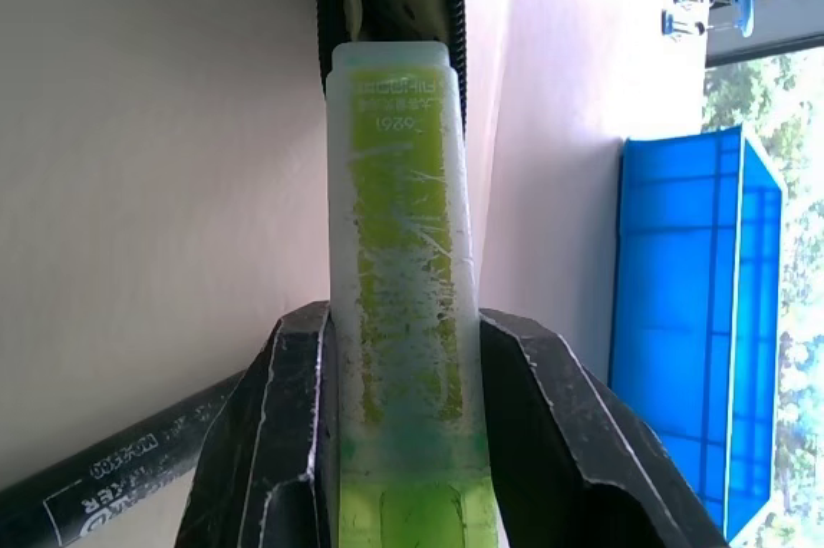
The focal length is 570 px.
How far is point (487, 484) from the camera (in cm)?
8.0
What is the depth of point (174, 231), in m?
0.15
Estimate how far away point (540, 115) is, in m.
0.33
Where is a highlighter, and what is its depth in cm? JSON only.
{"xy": [404, 263], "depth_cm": 8.8}
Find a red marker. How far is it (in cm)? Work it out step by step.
Pixel: (94, 484)
Endpoints: (81, 452), (113, 516)
Size in pixels = sqrt((113 - 81)^2 + (516 - 452)^2) = 72 px
Actual size: about 1.7 cm
Distance from the camera = focal length * actual size / size in pixels = 570 * 1.7 / 72 = 13.5 cm
